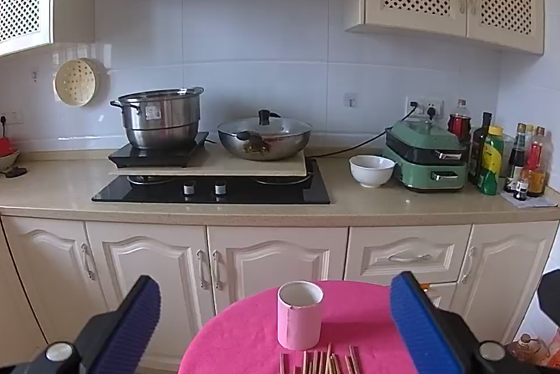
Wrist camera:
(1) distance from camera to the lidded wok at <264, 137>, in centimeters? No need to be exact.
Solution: 107 cm
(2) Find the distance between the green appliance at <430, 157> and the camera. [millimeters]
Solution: 1061 mm
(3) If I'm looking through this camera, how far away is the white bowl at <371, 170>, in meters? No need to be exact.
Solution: 1.12 m
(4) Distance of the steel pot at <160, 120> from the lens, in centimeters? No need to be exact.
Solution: 110 cm
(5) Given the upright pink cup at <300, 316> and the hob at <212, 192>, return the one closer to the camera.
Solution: The upright pink cup
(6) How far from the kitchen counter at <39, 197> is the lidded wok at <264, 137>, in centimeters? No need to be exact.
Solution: 84 cm
